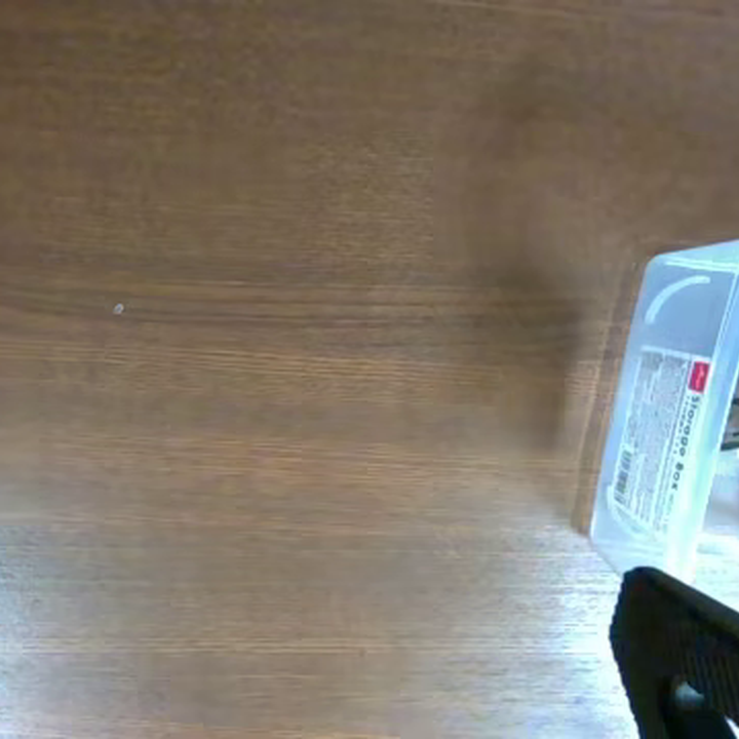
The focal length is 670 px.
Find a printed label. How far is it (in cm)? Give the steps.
Pixel: (668, 386)
Opposite edges: (640, 525), (677, 354)
Apparent span = √((677 − 640)² + (525 − 354)²) = 175 px
True span ≈ 7.8 cm
Depth = focal length × true span ÷ apparent span = 670 × 7.8 ÷ 175 = 29.9 cm
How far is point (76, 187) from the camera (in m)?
0.34
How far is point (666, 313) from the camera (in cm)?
31.4
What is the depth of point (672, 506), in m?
0.27
